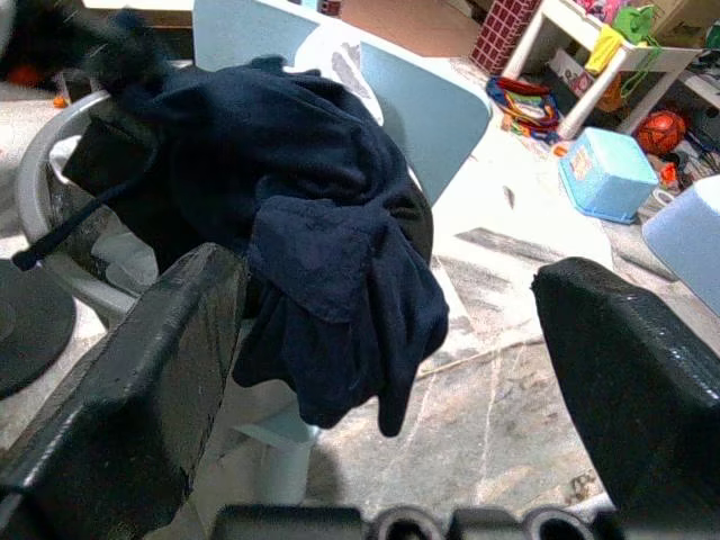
Give me the range from the camera to point (198, 251). Give it in m. A rough figure will do. Answer: roughly 0.09 m
Give me the range from the camera to point (340, 287). Give it in m. A rough figure will do. Answer: roughly 0.25 m
Give me the range from the camera to point (232, 182). Give it in m. A rough figure will do. Answer: roughly 0.31 m
Give me the range from the camera to point (199, 102). Give it in m. A rough figure will do. Answer: roughly 0.29 m
Give me the range from the camera to point (430, 347). Give it in m. A rough figure will do. Answer: roughly 0.30 m
Give me the range from the camera to point (300, 210). Give it in m. A rough figure will do. Answer: roughly 0.26 m
Where along the depth axis is point (614, 325), counting from the camera (m)? A rough figure will do. Answer: roughly 0.07 m
